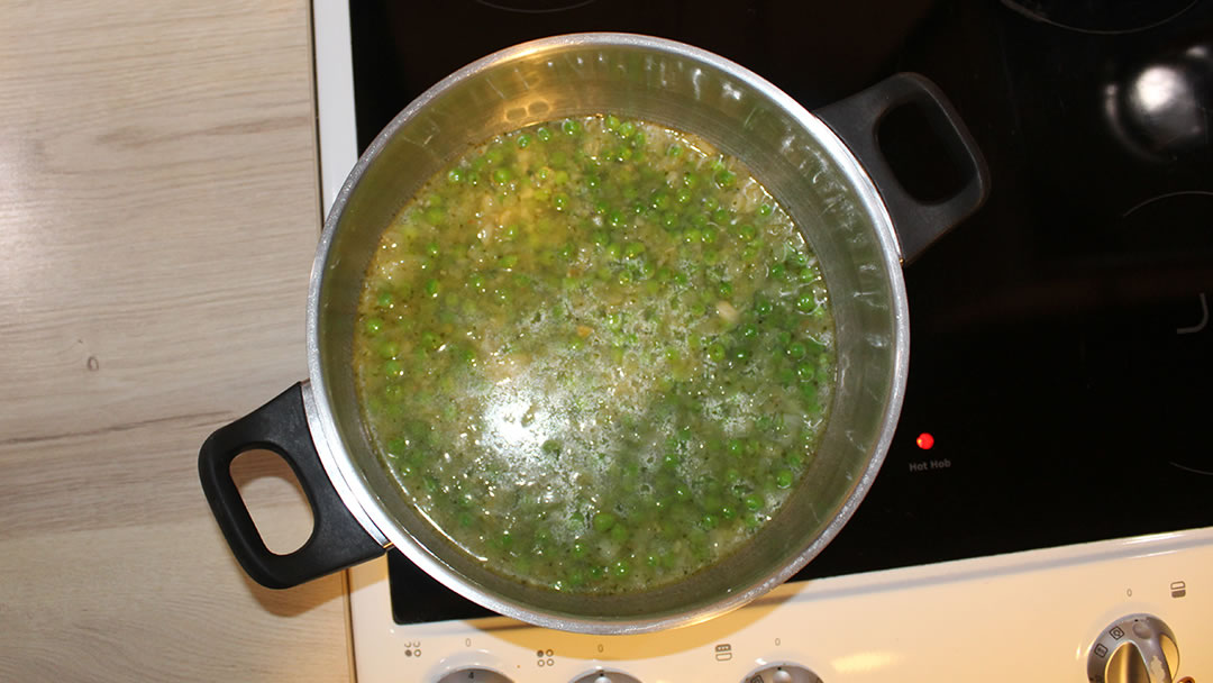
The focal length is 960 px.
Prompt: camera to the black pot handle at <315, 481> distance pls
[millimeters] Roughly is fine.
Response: roughly 390 mm

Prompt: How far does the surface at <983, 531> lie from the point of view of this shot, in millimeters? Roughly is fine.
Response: roughly 448 mm

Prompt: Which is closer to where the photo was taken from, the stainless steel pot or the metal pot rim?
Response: the metal pot rim

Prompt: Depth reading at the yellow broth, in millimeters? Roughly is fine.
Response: roughly 461 mm

